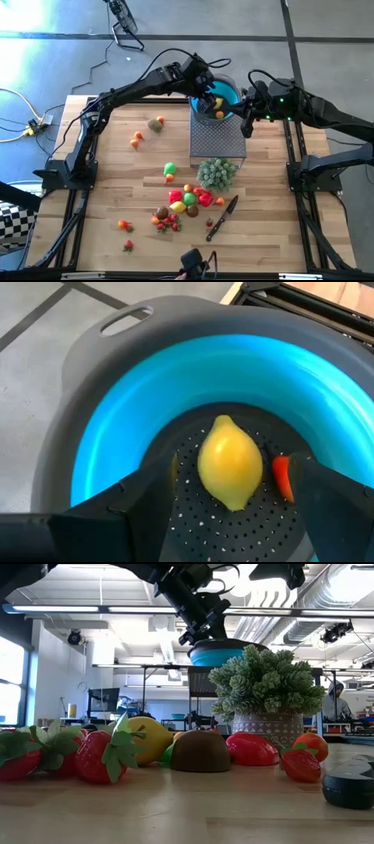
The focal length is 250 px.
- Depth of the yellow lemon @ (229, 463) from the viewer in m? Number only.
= 0.152
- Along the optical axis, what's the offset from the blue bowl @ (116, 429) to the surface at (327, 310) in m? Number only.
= 0.274
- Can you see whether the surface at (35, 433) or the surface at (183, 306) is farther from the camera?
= surface at (35, 433)
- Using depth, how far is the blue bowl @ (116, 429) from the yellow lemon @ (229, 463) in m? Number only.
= 0.072
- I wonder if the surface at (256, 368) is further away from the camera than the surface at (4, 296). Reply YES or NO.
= NO
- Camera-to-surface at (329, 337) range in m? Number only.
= 0.147
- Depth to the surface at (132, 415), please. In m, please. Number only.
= 0.168
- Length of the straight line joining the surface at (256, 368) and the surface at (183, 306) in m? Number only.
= 0.065
